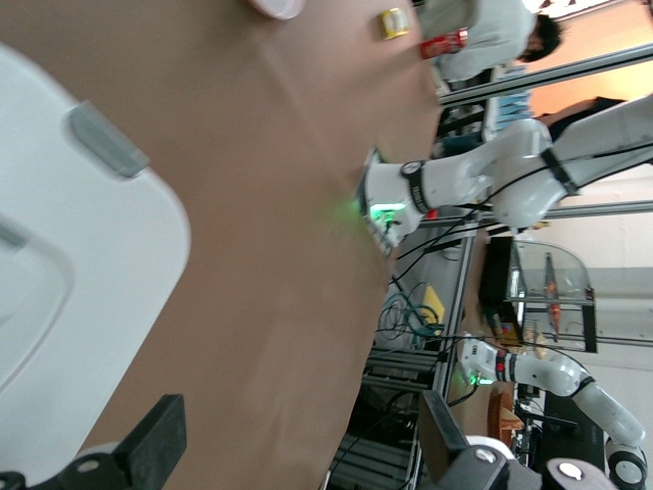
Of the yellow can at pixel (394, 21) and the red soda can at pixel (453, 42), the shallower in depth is the yellow can.
